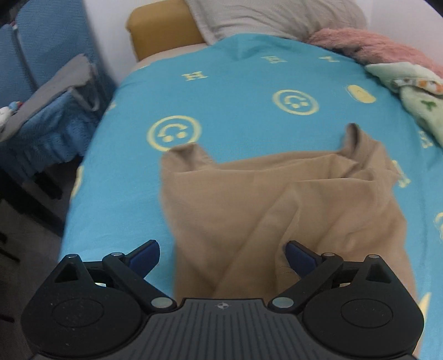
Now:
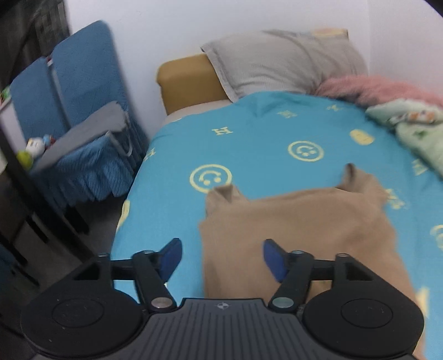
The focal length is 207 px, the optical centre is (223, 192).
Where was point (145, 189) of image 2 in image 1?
[99, 150]
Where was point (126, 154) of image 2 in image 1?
[92, 109]
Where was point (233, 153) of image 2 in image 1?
[205, 101]
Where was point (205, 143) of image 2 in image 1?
[172, 90]
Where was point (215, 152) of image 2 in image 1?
[183, 100]
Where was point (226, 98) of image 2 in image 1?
[204, 42]
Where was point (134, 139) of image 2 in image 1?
[102, 91]
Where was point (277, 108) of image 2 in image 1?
[262, 52]
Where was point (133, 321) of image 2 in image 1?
on the gripper
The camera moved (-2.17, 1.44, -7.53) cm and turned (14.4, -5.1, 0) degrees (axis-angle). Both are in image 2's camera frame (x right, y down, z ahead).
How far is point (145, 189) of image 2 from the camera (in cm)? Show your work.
Match in image 1: (99, 150)
Lens distortion: too large to triangulate
Estimated depth ≈ 39.2 cm
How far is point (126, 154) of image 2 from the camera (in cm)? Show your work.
Match in image 1: (92, 109)
Lens distortion: too large to triangulate
Estimated depth ≈ 72.1 cm
